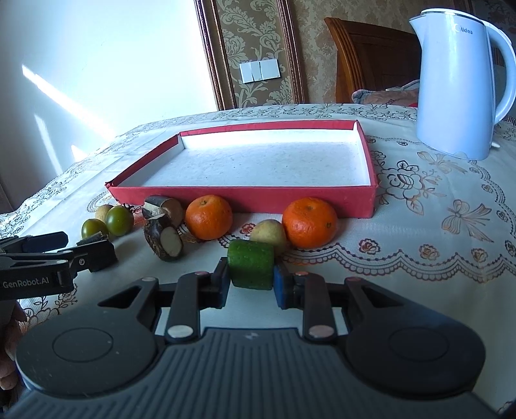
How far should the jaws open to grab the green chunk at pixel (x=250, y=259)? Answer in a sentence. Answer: The real-world width of the green chunk at pixel (x=250, y=259) is close to 26mm.
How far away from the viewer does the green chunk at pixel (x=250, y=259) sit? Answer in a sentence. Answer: The green chunk at pixel (x=250, y=259) lies at roughly 132mm from the camera.
